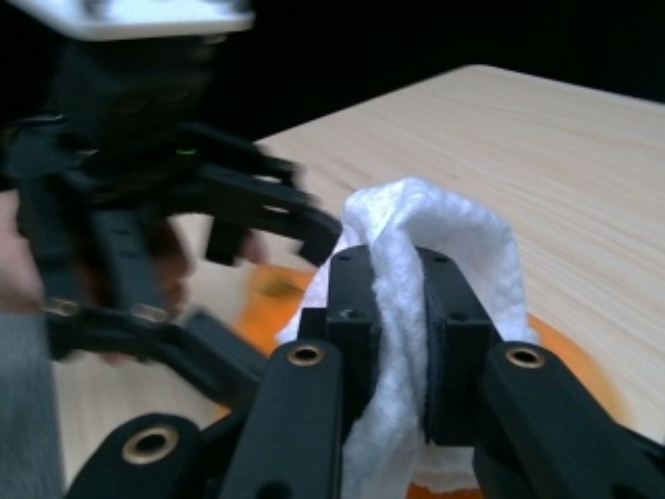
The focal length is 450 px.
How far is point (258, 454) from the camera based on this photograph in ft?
0.163

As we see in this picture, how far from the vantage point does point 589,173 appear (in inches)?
14.98

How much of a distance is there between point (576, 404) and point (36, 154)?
16.5cm

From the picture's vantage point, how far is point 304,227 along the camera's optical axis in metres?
0.190

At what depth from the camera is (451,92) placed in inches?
22.79

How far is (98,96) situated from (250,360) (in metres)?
0.101

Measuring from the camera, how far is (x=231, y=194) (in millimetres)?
185

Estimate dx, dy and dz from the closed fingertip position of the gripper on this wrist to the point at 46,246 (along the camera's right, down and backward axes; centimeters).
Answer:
(-9.3, -0.7, -1.9)

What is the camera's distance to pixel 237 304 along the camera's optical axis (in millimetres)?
313

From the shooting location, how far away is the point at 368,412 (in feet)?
0.250

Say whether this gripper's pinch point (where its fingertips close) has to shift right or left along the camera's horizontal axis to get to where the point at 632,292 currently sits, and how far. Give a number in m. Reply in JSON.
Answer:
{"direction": "right", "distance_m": 0.171}

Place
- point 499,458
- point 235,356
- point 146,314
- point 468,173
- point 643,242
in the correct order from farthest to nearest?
point 468,173
point 643,242
point 146,314
point 235,356
point 499,458

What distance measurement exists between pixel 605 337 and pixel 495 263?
0.566 ft

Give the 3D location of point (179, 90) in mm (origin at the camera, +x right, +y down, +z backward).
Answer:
(-58, -61, -173)

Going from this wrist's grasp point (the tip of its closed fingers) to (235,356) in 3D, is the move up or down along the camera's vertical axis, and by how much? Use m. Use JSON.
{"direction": "down", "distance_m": 0.020}

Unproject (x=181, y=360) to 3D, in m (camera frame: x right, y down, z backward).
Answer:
(-0.043, 0.032, -0.131)

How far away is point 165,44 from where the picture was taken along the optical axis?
0.531ft

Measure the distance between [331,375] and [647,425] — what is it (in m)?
0.211

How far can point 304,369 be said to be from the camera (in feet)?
0.214

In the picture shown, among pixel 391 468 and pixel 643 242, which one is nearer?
pixel 391 468

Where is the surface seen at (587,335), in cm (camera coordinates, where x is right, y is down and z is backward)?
(14.2, 4.8, -24.7)

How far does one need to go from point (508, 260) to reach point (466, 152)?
0.347 metres

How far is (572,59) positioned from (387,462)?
65.84 inches

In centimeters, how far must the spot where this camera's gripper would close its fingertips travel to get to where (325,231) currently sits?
7.8

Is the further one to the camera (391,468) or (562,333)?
(562,333)

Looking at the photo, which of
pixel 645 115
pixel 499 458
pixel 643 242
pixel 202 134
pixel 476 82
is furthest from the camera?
pixel 476 82

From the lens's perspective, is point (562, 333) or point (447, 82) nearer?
point (562, 333)
